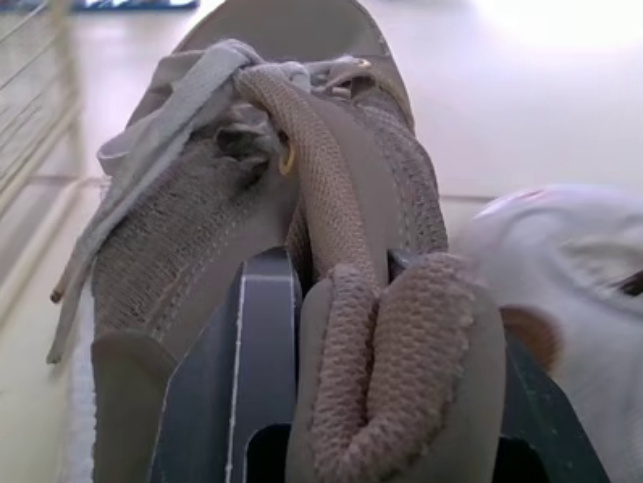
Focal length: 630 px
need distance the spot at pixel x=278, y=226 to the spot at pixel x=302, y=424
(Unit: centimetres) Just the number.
5.5

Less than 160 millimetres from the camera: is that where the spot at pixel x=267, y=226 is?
Yes.

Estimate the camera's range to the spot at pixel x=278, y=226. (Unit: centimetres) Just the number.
11.2

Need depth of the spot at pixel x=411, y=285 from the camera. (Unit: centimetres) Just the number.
6.7

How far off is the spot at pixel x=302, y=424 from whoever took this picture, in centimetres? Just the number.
6.0

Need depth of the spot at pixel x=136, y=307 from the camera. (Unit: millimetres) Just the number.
111

